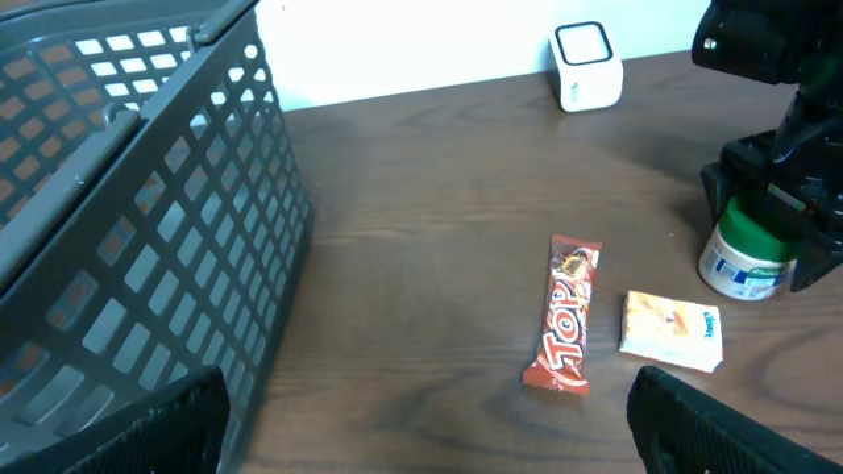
<question>Suppose the green lid is dragged straight away from the red TOP candy bar. Which way does it move in the camera's view, right or left?</question>
<answer>right</answer>
<question>If the camera pans steadily, which direction, left or right, makes the green lid drop out of view soonest?</question>
<answer>left</answer>
<question>To push the red TOP candy bar toward the gripper, which side of it should your hand go on, left or right, as seen from the camera?</question>
<answer>right</answer>
<question>If detections are sorted by top-left-origin y in ascending order, which comes first, the red TOP candy bar or the green lid?</question>
<answer>the green lid</answer>
